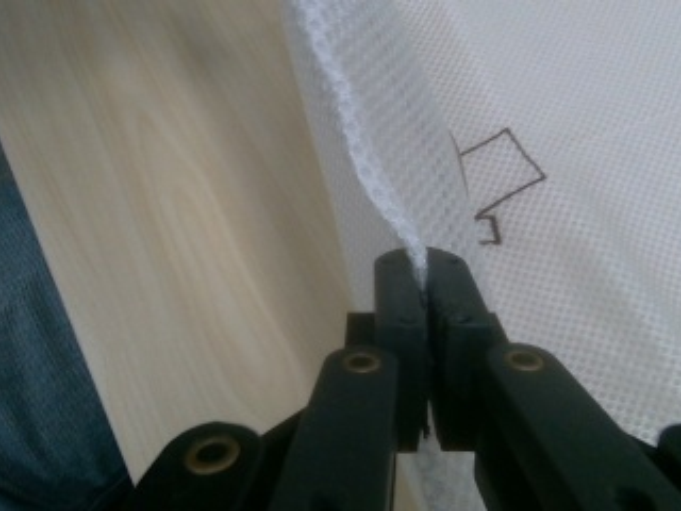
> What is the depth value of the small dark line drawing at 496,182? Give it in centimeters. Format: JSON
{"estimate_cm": 21.9}
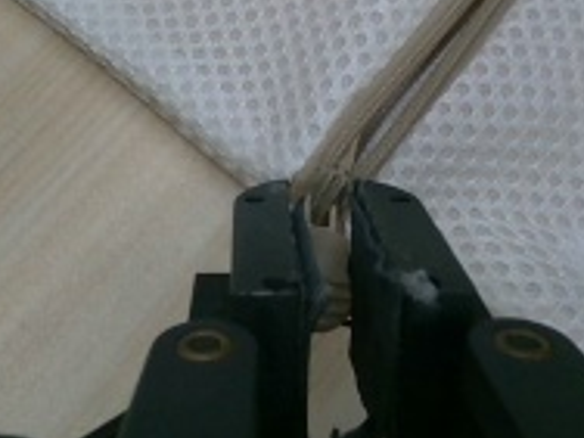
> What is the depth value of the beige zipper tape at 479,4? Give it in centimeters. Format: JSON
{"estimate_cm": 14.0}
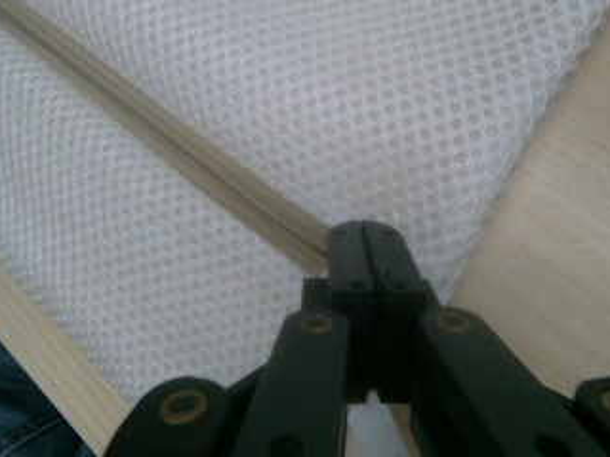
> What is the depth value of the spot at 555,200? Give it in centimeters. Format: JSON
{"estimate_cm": 10.2}
